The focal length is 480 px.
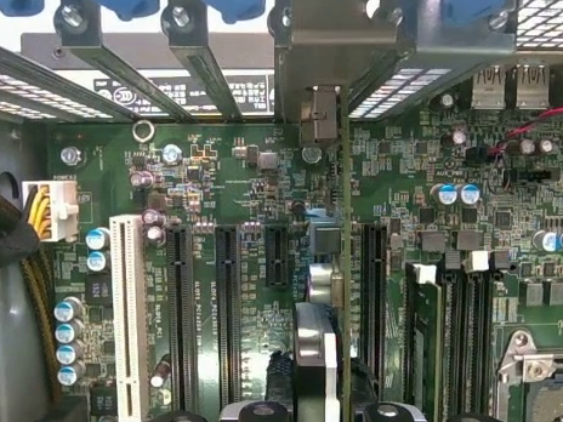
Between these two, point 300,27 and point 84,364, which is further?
point 84,364

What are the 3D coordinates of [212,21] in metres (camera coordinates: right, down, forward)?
(-0.014, -0.038, 0.098)

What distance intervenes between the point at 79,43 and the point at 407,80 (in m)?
0.075

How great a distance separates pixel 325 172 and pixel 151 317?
9.7cm

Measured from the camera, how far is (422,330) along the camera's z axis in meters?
0.193

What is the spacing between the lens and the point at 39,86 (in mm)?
129

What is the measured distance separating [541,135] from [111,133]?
0.594 ft

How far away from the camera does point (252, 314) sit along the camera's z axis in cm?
20.5

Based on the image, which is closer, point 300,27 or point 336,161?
point 300,27

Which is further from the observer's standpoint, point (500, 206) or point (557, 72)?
point (500, 206)

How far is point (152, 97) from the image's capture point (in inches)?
5.99

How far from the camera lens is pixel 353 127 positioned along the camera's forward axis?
0.202 metres

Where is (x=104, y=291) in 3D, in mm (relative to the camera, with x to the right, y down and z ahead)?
(-74, 34, 201)

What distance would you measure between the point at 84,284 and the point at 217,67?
0.129 meters

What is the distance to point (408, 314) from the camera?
204mm

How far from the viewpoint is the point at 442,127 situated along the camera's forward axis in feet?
0.662

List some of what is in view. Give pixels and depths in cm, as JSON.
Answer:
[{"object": "card", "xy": [316, 414], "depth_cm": 12.8}, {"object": "green main board", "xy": [269, 209], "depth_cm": 20.3}]

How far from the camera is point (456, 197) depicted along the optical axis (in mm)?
199
